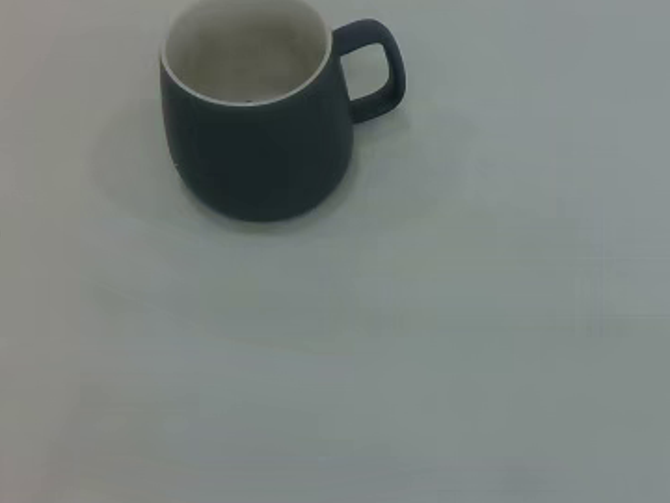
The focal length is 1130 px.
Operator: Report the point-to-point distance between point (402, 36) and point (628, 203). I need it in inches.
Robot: 6.6
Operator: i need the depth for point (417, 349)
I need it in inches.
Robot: 21.1
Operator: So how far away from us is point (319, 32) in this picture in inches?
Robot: 21.6
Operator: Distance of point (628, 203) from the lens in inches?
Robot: 22.8
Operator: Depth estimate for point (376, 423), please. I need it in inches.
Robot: 20.3
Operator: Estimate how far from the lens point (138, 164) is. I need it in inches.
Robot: 24.1
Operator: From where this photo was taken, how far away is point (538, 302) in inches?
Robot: 21.6
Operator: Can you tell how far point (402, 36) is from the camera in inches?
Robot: 25.9
